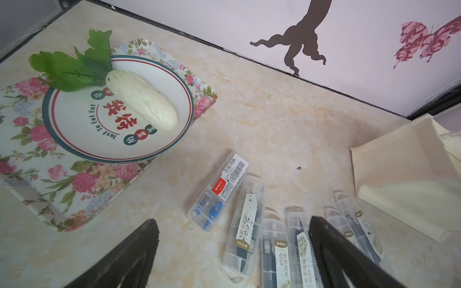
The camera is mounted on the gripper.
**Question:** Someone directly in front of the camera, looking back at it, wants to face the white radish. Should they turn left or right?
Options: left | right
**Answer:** right

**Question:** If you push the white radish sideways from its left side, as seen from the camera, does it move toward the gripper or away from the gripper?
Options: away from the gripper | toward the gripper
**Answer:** toward the gripper

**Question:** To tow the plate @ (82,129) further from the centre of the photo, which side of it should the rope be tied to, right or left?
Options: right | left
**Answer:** left

